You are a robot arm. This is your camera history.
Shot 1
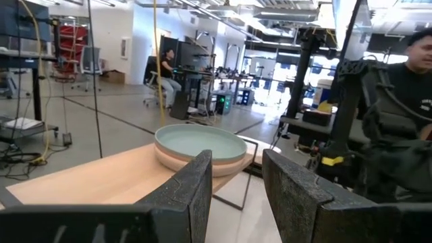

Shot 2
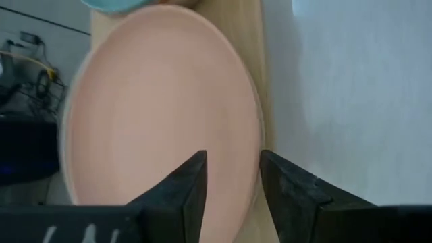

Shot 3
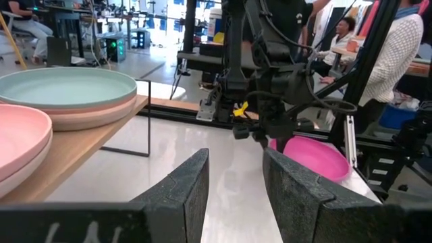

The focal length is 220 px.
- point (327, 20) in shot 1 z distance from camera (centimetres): 416
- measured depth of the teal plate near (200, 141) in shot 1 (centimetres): 49
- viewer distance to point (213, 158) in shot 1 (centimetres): 37
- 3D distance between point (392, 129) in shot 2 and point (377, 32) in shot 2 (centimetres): 11
